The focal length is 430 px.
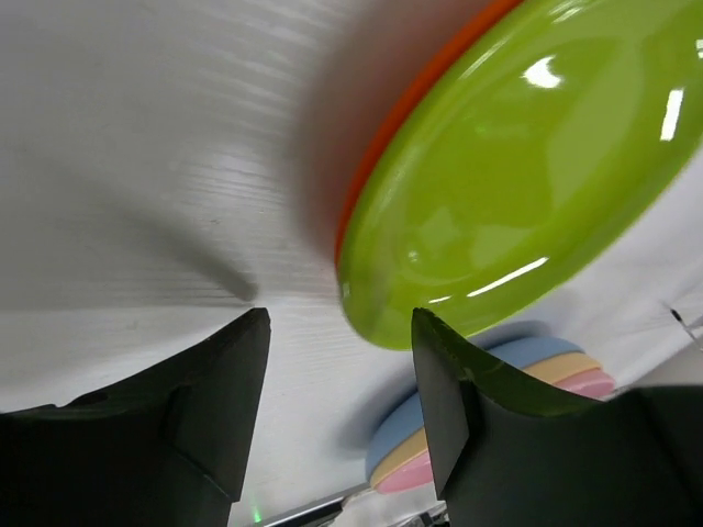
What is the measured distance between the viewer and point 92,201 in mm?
96

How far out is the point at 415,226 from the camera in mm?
151

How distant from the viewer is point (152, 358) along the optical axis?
0.485 feet

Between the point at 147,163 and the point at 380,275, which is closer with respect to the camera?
the point at 147,163

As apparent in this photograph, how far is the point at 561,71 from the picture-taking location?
0.416 ft

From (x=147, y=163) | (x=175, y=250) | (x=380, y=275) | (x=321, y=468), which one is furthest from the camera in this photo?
(x=321, y=468)

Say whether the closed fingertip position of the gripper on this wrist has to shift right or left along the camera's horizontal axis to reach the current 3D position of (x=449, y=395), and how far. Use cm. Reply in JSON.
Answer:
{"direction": "right", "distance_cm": 2.6}

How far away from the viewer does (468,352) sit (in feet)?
0.325

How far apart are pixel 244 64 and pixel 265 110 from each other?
1.2cm

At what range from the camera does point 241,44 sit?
8.6 centimetres

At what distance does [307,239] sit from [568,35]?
0.311 ft

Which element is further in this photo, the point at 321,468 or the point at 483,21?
the point at 321,468

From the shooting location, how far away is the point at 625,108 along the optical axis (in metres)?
0.153

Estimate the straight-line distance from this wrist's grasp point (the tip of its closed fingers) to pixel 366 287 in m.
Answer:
0.014

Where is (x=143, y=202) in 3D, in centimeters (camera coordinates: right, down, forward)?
(-5.1, -1.6, 10.2)

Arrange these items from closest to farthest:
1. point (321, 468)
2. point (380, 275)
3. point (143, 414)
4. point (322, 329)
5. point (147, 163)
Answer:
1. point (143, 414)
2. point (147, 163)
3. point (380, 275)
4. point (322, 329)
5. point (321, 468)

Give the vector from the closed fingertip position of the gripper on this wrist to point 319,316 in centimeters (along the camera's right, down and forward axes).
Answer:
(-0.9, 0.3, 2.7)

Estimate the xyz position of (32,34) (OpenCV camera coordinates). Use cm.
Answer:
(-5.3, -3.9, 7.0)

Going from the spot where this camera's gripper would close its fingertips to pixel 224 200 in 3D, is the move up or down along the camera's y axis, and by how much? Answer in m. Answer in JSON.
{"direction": "up", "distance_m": 0.034}

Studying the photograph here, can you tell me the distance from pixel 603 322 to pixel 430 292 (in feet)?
1.051

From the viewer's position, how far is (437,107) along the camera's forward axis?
11.1 centimetres

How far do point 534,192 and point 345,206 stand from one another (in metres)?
0.082

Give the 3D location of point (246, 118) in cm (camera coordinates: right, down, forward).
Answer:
(-2.5, -3.5, 9.8)

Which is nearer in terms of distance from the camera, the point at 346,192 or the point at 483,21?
the point at 483,21

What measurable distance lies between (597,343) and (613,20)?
17.51 inches

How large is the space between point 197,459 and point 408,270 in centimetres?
10.7

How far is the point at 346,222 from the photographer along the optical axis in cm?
13.5
